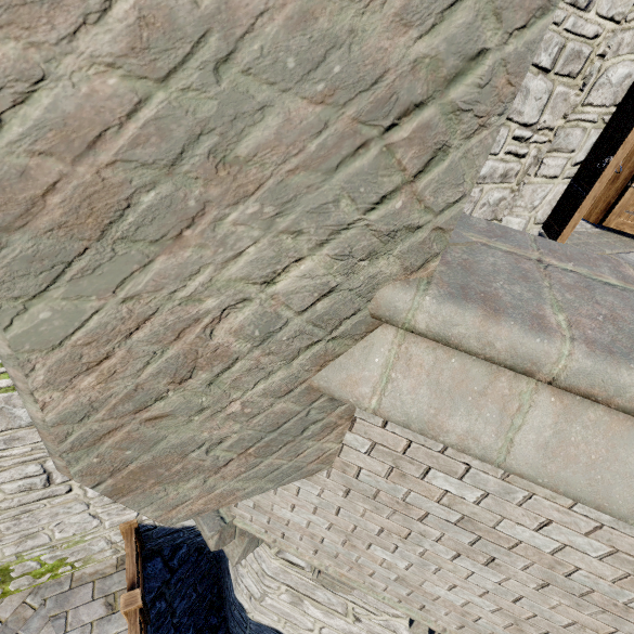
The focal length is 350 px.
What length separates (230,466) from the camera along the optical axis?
145cm

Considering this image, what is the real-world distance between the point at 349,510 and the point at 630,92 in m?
5.31

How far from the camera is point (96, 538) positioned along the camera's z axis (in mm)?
5388

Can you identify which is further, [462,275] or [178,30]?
[462,275]

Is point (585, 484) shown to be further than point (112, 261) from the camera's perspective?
Yes

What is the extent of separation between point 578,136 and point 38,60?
4804mm

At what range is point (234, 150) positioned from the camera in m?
0.67

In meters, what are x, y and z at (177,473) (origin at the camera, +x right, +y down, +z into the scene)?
(-0.53, 0.59, 1.32)

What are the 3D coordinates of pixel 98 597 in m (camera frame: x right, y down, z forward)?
(-3.56, 4.57, 5.61)

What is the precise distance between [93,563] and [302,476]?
21.0 ft

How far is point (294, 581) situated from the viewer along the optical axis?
450 cm

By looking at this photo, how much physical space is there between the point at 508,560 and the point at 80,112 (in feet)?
8.05

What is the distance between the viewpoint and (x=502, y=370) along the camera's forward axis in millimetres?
1188

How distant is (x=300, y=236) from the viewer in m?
0.87

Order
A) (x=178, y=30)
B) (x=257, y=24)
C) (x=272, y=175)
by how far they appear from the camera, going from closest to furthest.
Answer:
(x=178, y=30) → (x=257, y=24) → (x=272, y=175)

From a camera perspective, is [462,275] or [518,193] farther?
[518,193]

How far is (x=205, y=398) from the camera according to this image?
111cm

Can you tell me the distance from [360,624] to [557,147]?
623 centimetres

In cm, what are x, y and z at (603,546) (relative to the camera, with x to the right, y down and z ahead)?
(124, 99, 152)

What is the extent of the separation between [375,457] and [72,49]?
1.78 m

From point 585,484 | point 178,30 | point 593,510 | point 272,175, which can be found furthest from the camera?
point 593,510

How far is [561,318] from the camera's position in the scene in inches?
45.2

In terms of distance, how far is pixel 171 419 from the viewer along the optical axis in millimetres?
1105
